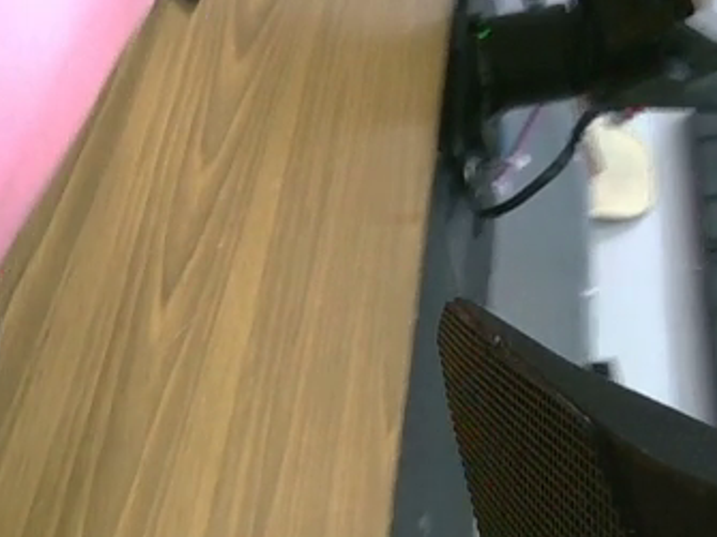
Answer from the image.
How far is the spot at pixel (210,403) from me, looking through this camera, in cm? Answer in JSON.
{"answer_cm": 23.6}
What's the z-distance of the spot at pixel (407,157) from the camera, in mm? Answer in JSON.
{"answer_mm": 425}
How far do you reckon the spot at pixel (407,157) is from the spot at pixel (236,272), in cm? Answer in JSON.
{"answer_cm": 18.9}
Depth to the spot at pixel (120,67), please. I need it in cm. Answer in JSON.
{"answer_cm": 20.4}
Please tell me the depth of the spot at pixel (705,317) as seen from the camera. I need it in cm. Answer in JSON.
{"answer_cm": 253.2}
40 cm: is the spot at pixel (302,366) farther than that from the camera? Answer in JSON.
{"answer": false}
